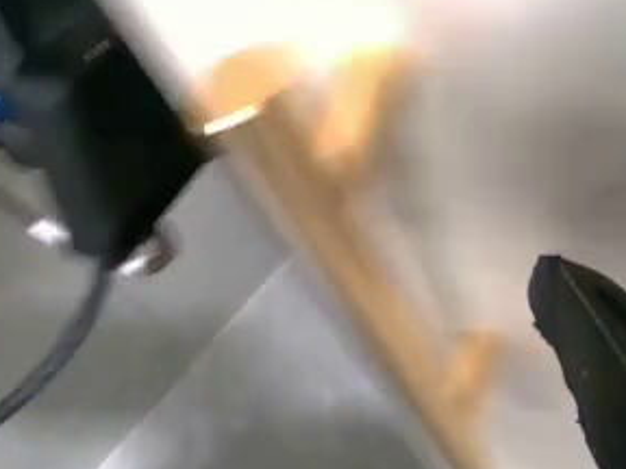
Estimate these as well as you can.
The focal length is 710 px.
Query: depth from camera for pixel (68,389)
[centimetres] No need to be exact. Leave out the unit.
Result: 78
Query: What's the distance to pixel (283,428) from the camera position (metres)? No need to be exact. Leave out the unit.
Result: 0.84
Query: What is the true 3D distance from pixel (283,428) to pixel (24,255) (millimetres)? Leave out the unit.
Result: 367
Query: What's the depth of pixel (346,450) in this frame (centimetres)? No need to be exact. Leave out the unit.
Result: 79
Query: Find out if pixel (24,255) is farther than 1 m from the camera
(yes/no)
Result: no
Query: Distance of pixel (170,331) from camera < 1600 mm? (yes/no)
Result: yes
